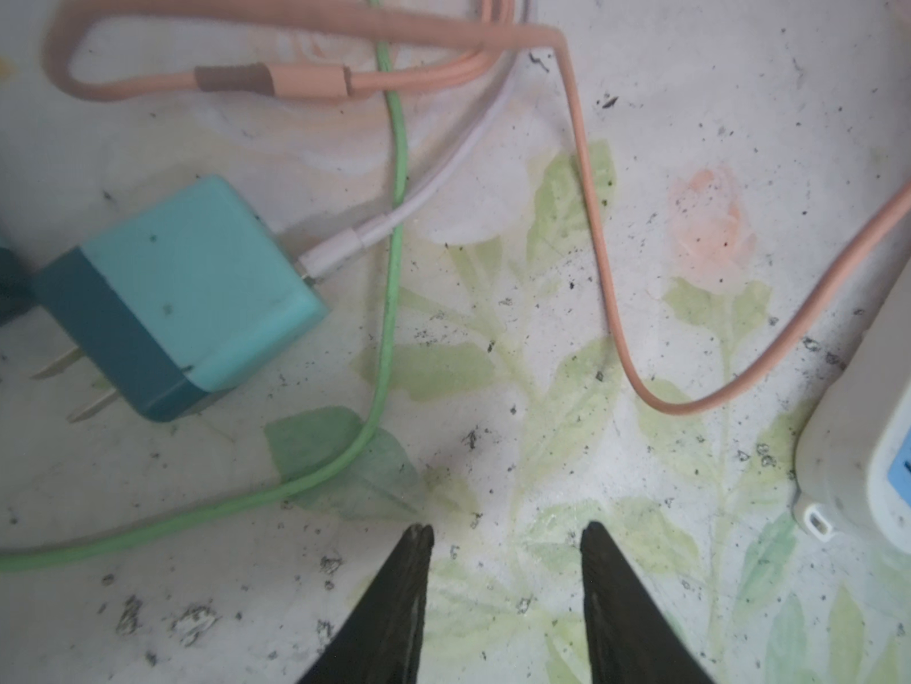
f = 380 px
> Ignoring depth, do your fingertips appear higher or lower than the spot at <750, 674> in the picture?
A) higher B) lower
A
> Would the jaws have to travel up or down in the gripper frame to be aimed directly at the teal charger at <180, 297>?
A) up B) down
A
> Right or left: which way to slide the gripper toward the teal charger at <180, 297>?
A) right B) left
B
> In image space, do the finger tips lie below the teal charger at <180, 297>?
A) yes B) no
A
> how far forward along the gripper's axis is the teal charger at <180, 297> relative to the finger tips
2.2 cm
